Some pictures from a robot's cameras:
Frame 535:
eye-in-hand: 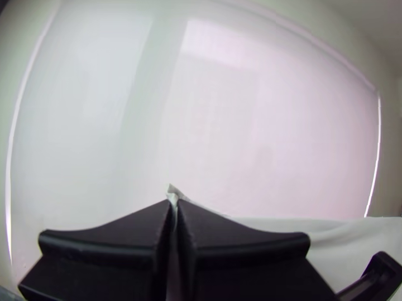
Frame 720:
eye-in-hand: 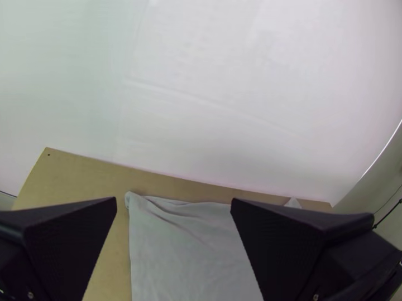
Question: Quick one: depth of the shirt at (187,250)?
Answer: 39.0 cm

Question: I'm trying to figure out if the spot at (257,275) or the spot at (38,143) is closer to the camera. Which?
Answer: the spot at (257,275)

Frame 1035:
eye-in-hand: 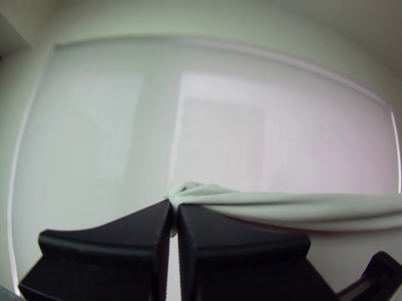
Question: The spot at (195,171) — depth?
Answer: 54.5 cm

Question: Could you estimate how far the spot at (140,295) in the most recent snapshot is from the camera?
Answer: 3.0 cm

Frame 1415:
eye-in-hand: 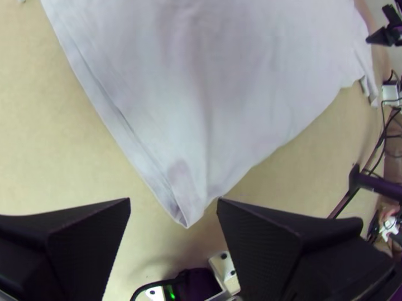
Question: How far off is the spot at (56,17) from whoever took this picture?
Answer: 11.5 cm

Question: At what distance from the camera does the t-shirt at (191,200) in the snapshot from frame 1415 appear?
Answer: 18.7 cm

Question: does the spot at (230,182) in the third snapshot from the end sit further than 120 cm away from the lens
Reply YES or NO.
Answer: NO

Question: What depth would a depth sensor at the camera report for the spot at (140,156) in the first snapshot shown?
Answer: 52.3 cm

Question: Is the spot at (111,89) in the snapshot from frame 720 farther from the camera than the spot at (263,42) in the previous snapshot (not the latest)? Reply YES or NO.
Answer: NO

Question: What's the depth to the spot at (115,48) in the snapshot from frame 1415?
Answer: 14.3 cm

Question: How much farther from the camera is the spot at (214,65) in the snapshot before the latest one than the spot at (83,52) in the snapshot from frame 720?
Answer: 34.2 cm

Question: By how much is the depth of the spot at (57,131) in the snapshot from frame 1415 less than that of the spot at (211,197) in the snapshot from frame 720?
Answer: 40.8 cm

